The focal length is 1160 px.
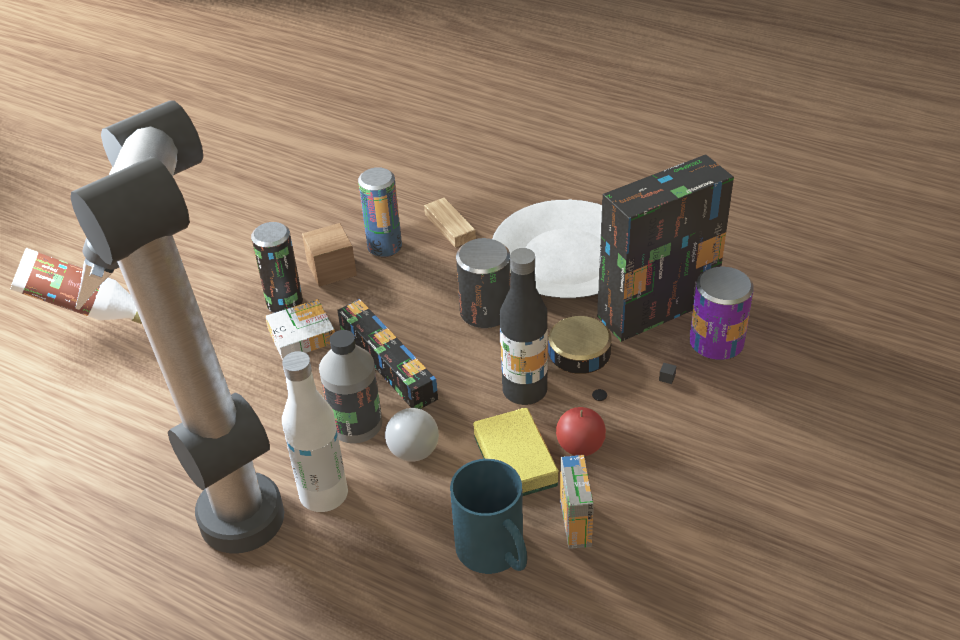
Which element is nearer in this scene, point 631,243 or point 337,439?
point 337,439

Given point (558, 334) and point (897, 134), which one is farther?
point (897, 134)

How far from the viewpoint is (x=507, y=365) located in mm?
1480

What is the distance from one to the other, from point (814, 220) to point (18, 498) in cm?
119.7

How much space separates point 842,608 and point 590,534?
28.8 cm

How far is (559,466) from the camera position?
1.440 metres

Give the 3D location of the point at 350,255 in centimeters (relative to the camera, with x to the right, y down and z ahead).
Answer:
(-18.9, -9.4, 168.8)

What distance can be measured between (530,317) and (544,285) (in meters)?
0.262

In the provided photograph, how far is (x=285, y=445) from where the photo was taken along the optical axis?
4.864ft

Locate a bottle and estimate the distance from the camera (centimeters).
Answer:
[66,288], 147.4 centimeters

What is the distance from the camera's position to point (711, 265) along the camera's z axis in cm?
159.2

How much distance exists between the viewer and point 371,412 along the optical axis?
4.783 feet

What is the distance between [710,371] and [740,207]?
365 mm

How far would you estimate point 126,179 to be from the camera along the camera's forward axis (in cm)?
110.2

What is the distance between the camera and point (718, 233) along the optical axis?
155.7 cm

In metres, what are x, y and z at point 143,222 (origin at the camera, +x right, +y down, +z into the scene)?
(-0.321, -0.093, 1.101)

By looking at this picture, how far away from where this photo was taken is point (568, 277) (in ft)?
5.549

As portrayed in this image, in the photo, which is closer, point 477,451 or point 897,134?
point 477,451
